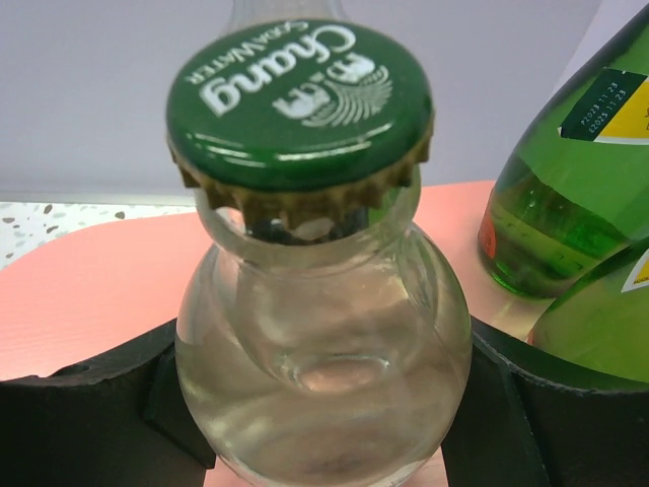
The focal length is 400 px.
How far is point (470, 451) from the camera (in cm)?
9.7
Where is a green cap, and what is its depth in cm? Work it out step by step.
Location: (298, 119)
Opposite edges: (167, 139), (432, 103)
Apparent size = sqrt((432 - 167)^2 + (139 - 103)^2) = 267 px
Actual size: about 4.0 cm
Distance = focal length * actual size / apparent size = 400 * 4.0 / 267 = 6.0 cm
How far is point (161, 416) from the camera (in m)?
0.085
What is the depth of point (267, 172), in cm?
5.2
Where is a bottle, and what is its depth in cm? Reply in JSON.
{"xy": [569, 202], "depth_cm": 15.4}
